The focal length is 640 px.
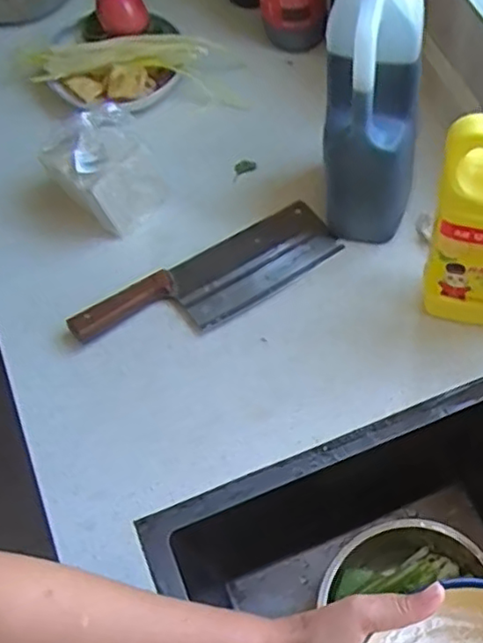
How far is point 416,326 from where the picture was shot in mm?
681

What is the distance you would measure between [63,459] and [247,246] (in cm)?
30.7

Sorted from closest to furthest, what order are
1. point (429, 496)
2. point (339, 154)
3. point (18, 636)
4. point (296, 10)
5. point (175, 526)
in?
point (18, 636)
point (175, 526)
point (339, 154)
point (429, 496)
point (296, 10)

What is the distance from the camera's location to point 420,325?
0.681 metres

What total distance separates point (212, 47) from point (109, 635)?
0.807 meters

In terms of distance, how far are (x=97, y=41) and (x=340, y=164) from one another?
0.452 meters

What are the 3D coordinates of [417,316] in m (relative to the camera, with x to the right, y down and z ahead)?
(0.193, -0.003, 0.686)

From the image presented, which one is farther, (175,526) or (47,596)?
(175,526)

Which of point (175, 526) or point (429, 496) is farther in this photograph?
point (429, 496)

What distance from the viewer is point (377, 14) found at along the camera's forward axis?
607 mm

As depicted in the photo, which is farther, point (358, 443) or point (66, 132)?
point (66, 132)

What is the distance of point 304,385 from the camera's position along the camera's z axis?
25.83 inches

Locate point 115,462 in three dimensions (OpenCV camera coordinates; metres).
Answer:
(-0.121, 0.143, 0.641)

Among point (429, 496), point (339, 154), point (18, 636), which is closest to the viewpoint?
point (18, 636)

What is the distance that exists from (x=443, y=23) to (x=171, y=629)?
2.766 feet

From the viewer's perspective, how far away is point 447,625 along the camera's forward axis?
0.399 meters

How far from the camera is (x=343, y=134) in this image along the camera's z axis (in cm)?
67.9

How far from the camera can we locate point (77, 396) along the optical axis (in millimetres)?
702

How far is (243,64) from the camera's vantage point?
98.2 centimetres

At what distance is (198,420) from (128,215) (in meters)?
0.284

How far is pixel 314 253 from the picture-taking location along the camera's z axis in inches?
29.76

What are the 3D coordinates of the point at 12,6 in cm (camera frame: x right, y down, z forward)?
(-33.8, -46.8, 120.0)

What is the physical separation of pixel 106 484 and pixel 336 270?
34.1 cm
